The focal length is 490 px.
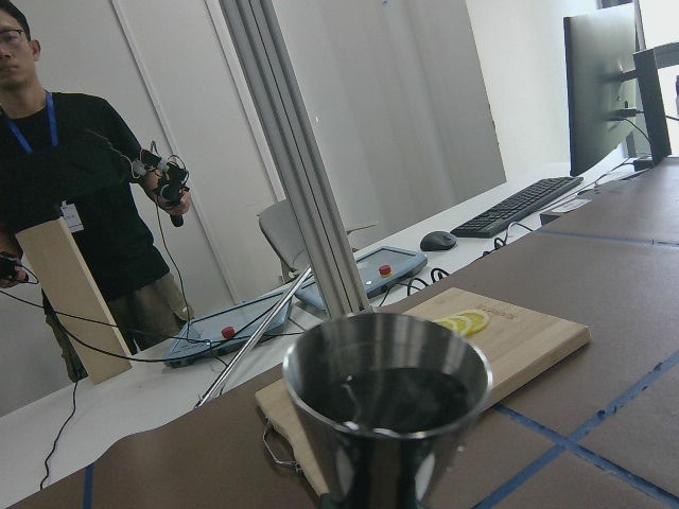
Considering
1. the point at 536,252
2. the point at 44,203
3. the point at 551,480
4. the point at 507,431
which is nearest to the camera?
the point at 551,480

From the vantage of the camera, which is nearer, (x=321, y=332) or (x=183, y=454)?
(x=321, y=332)

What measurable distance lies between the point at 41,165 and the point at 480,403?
3.836ft

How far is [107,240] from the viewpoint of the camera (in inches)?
59.72

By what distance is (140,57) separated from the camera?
230.9 centimetres

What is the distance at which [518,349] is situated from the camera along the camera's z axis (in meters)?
0.533

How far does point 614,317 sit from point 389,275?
0.610 meters

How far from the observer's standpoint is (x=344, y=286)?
71.7 cm

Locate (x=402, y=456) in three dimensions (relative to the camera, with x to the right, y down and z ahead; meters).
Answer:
(0.020, 0.064, 0.158)

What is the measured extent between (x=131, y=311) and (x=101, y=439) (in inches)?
27.04

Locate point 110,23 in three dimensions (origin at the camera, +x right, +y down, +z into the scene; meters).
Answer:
(-1.044, -1.066, 2.243)

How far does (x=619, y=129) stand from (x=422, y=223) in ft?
2.030

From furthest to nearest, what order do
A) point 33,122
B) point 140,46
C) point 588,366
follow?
1. point 140,46
2. point 33,122
3. point 588,366

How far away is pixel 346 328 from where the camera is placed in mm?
213

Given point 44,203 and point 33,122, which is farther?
point 33,122

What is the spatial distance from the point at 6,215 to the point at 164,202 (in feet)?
1.183

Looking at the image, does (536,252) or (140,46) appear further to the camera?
(140,46)

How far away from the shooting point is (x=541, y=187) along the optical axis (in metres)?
1.473

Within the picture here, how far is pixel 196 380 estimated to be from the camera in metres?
1.019

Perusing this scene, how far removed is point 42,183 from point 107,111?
640 mm

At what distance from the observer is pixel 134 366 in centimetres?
121.1

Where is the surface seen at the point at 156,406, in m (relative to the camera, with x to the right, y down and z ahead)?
(-0.358, 0.292, 0.963)

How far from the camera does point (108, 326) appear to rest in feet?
3.821
